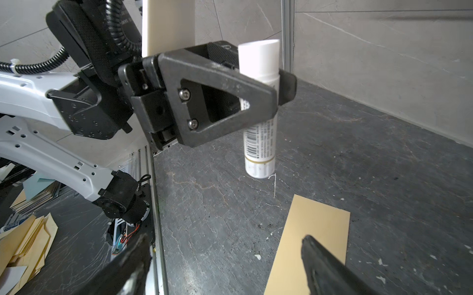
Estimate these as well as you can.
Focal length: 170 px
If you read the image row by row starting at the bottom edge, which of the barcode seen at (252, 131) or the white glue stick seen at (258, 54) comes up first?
The barcode.
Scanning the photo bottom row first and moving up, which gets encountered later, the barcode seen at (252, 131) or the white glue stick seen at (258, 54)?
The white glue stick.
